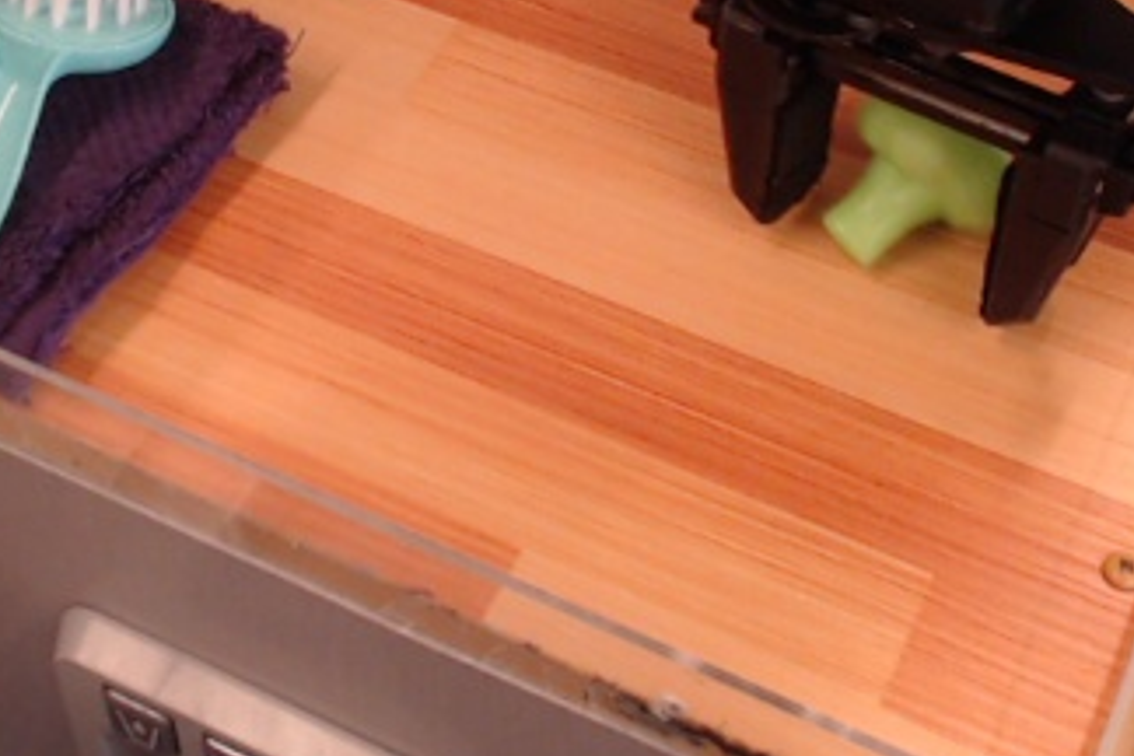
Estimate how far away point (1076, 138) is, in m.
0.389
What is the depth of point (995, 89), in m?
0.406
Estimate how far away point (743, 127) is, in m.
0.433
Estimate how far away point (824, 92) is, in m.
0.445
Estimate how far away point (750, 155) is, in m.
0.436
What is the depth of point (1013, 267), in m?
0.408
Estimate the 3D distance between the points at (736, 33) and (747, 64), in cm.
0.7
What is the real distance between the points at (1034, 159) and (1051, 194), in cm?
0.8
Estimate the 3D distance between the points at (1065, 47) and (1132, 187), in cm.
3.0
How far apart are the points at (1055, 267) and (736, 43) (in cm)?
7.4
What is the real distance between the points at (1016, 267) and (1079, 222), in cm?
1.9
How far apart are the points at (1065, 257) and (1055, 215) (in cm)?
1.1
